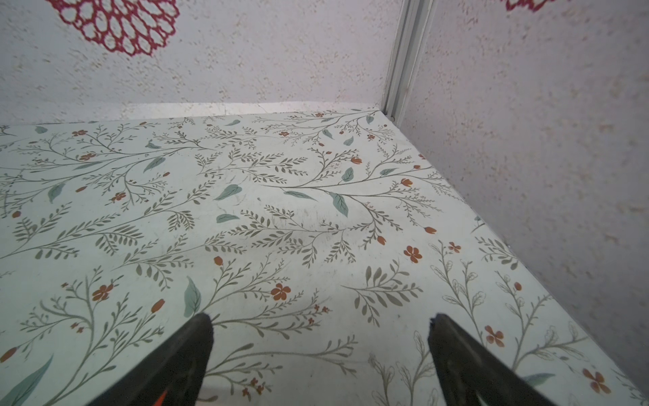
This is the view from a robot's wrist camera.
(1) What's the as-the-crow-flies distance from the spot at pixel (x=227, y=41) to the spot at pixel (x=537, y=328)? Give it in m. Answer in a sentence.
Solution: Going straight from the spot at pixel (x=227, y=41) to the spot at pixel (x=537, y=328) covers 0.509 metres.
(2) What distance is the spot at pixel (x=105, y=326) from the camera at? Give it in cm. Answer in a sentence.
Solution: In camera coordinates, the spot at pixel (x=105, y=326) has a depth of 16.1 centimetres.
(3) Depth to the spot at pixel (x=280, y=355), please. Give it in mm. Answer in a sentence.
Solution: Looking through the camera, the spot at pixel (x=280, y=355) is about 155 millimetres away.
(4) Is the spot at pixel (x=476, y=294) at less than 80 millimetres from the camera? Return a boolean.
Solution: false
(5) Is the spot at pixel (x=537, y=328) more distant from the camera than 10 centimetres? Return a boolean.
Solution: true
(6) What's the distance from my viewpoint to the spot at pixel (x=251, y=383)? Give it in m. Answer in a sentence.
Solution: The spot at pixel (x=251, y=383) appears at a camera distance of 0.143 metres.
